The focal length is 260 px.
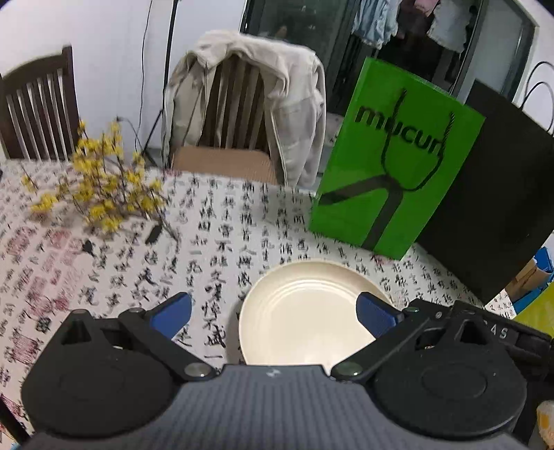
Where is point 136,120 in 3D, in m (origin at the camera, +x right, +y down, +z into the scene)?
(-0.904, -0.724, 1.419)

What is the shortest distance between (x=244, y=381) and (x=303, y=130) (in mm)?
1015

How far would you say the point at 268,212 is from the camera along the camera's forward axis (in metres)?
0.433

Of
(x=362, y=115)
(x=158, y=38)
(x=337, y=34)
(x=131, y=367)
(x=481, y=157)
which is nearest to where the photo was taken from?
(x=131, y=367)

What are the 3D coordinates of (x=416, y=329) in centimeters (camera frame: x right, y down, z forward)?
(5.0, 3.5, 7.7)

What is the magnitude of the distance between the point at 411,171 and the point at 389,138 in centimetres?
5.8

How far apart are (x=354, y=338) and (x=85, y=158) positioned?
40.3 centimetres

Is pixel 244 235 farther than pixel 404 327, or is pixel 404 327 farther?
pixel 244 235

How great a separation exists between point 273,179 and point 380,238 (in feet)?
2.027

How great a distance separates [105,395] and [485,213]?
0.505 meters

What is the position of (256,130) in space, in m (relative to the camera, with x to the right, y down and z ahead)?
(-0.075, -0.417, 1.022)

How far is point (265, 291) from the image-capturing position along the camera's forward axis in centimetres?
30.2

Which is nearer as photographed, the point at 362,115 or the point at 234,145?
the point at 362,115

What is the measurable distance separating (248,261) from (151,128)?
153.6cm

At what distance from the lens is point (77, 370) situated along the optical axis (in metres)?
0.046

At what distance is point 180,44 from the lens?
3.728 feet

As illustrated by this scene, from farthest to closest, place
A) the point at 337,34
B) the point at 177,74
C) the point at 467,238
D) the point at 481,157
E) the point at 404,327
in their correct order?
the point at 337,34, the point at 177,74, the point at 467,238, the point at 481,157, the point at 404,327

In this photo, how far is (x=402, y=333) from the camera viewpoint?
7.6 cm

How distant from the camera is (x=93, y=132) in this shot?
1020 mm

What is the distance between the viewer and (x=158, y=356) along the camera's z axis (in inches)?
2.49

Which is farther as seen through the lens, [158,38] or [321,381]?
[158,38]

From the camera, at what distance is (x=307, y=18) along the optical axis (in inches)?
51.02

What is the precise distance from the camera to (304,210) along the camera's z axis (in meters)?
0.459
